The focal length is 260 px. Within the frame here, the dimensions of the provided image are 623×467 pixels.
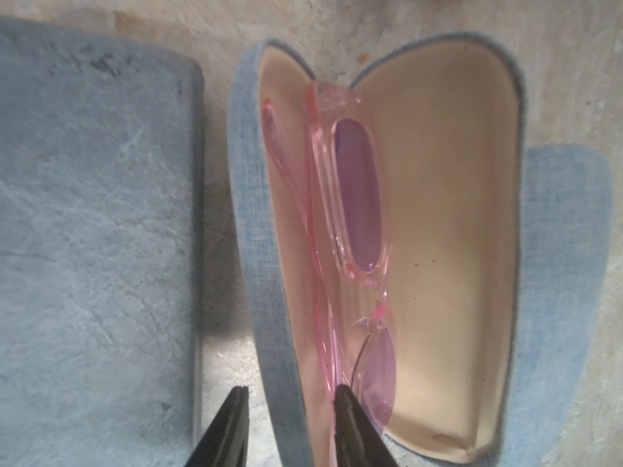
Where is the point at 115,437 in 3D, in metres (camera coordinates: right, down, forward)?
(-0.072, 0.069, 0.088)

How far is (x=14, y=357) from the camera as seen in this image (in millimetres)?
78

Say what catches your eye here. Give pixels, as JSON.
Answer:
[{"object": "glasses case", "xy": [263, 226]}]

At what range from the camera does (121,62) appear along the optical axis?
0.235ft

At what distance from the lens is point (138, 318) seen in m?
0.082

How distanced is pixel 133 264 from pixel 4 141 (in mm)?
48

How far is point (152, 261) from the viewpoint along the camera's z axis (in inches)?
3.16

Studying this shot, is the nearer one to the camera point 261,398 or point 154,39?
point 154,39

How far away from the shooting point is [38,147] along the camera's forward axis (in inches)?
2.81

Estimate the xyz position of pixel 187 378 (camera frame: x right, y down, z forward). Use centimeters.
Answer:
(-4.4, 4.8, 8.8)

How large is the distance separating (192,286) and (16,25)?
0.269 feet

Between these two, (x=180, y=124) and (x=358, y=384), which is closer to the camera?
(x=180, y=124)

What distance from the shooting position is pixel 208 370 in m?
0.126

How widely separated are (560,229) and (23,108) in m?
0.190

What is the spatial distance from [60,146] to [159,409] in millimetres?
86

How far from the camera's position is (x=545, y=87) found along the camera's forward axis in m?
0.143

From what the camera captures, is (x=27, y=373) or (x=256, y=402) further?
(x=256, y=402)

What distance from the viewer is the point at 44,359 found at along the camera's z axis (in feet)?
0.261
